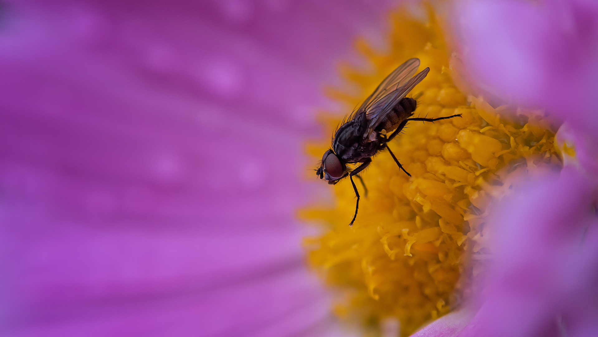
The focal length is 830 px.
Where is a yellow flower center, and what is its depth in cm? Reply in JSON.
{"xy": [427, 201], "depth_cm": 3.7}
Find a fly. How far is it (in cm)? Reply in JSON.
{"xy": [374, 126], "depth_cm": 3.8}
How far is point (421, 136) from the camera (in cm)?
3.9
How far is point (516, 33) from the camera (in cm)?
2.8
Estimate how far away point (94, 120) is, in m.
0.05
